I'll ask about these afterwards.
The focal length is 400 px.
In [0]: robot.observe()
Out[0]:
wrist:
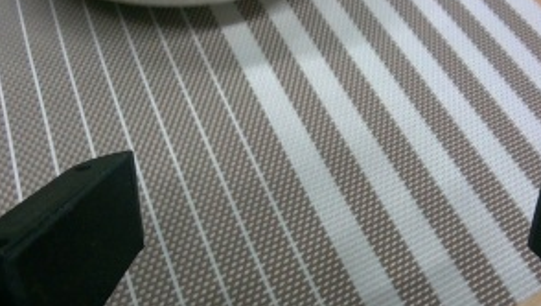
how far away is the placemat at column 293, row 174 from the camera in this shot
~0.144 m
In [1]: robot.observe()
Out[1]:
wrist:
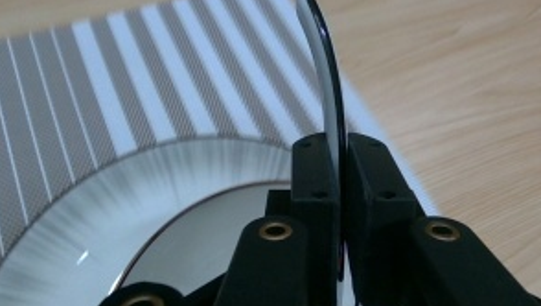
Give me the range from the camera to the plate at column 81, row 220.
~0.186 m
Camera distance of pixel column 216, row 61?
~0.268 m
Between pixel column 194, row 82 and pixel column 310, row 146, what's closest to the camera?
pixel column 310, row 146
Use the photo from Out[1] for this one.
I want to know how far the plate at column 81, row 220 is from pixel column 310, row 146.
~0.128 m
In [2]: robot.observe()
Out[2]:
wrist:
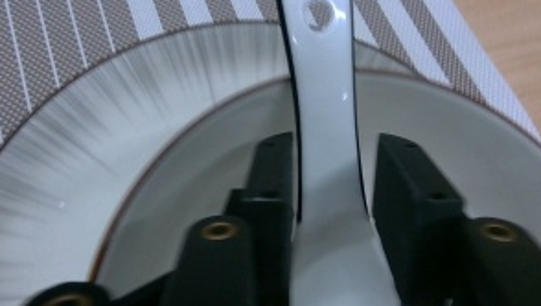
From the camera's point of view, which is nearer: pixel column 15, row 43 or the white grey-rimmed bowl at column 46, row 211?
the white grey-rimmed bowl at column 46, row 211
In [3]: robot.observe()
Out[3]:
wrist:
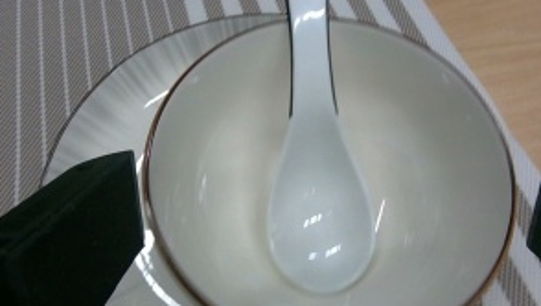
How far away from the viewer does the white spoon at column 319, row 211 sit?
~0.164 m
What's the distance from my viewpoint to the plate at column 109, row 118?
~0.195 m
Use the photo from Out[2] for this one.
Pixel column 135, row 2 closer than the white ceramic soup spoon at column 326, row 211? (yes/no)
no
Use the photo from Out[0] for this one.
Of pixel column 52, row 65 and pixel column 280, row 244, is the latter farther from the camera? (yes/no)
no
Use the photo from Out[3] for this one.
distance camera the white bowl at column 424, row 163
~0.149 m
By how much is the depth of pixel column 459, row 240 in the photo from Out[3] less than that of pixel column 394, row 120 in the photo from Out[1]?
0.130 m
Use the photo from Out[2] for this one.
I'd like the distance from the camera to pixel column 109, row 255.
~0.079 m
